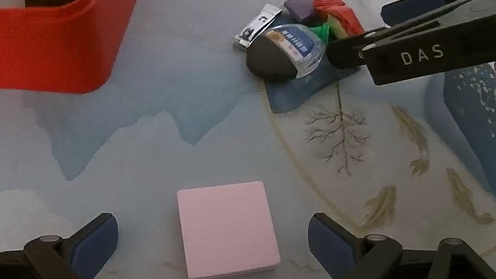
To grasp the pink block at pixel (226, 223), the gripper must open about 4.1 centimeters.
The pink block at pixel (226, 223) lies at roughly 15.8 centimeters from the camera.
